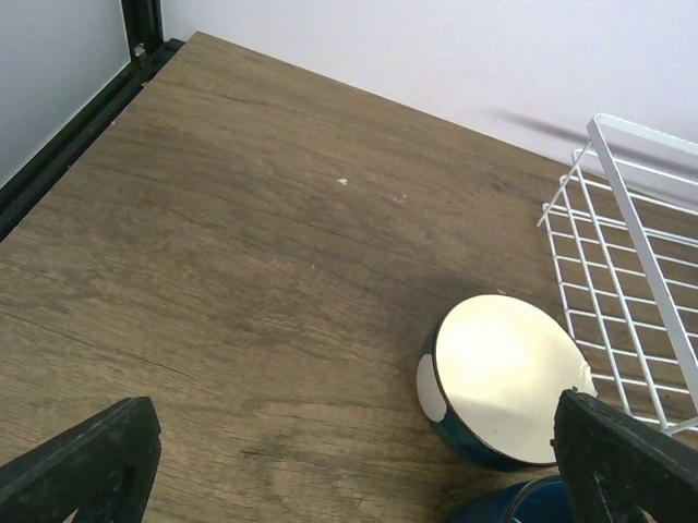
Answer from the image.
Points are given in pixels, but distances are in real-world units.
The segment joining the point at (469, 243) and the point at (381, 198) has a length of 9.5 centimetres.
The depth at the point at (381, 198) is 41.3 centimetres.
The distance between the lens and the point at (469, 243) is 41.1 centimetres.
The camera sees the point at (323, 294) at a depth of 33.5 centimetres.
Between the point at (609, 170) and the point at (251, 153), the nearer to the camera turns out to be the point at (609, 170).
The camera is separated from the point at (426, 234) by 40.2 centimetres.
